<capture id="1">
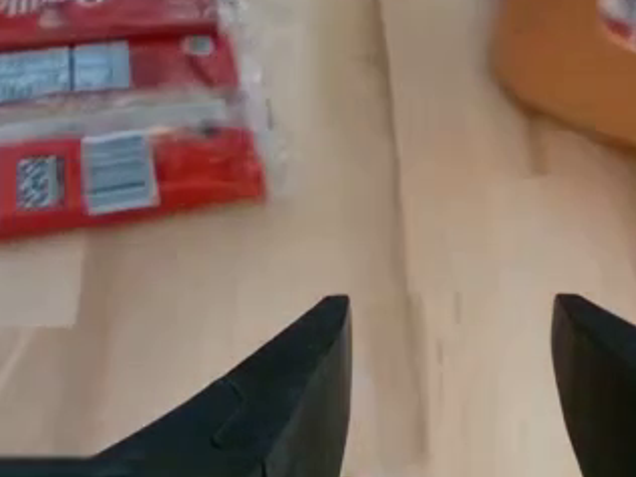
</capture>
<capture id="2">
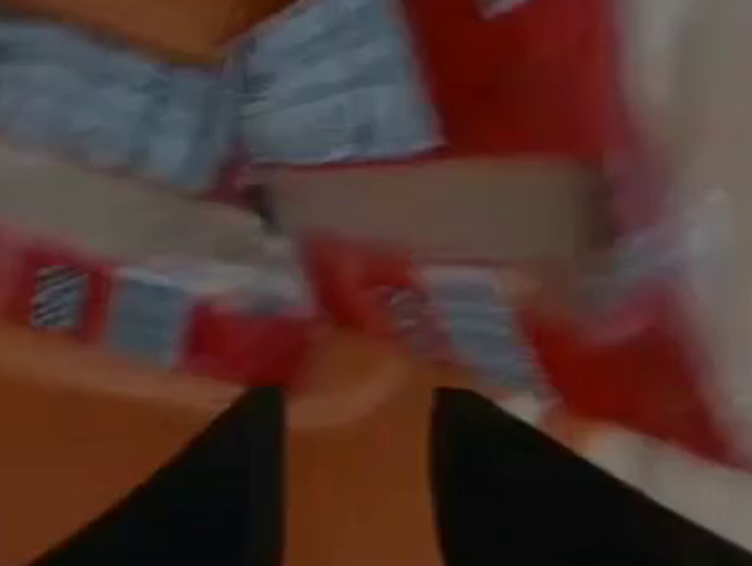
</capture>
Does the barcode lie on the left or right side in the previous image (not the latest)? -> left
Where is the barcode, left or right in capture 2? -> left
